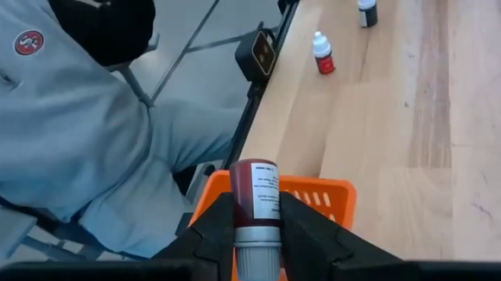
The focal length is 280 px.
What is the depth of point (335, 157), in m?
0.26
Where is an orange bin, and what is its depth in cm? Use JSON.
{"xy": [326, 194], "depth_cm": 18.6}
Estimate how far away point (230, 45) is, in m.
2.25
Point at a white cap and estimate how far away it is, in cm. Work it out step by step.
Position in the image: (321, 45)
Edge pixels: (321, 34), (321, 57)
Apparent size = 57 - 34 = 23 px
True size ≈ 2.4 cm
Distance from the camera = focal length · true size / apparent size = 280 · 2.4 / 23 = 29.2 cm
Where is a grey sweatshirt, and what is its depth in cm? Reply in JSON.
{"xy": [48, 120], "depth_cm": 57.0}
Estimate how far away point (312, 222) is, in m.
0.08
